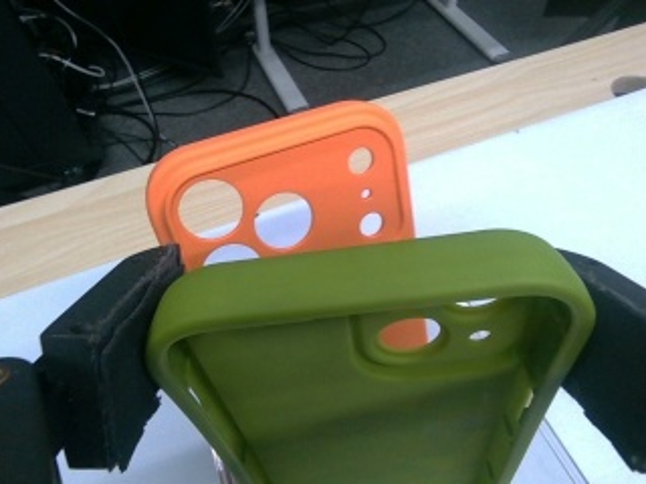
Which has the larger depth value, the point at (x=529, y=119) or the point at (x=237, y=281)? The point at (x=529, y=119)
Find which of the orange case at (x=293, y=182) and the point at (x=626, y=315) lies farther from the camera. The orange case at (x=293, y=182)
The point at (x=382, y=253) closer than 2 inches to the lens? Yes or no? No
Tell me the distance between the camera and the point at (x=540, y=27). 64.1 inches
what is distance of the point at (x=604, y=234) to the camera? 10.4 inches
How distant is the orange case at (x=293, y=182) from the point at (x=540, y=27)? 74.4 inches
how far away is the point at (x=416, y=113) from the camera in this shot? 14.4 inches
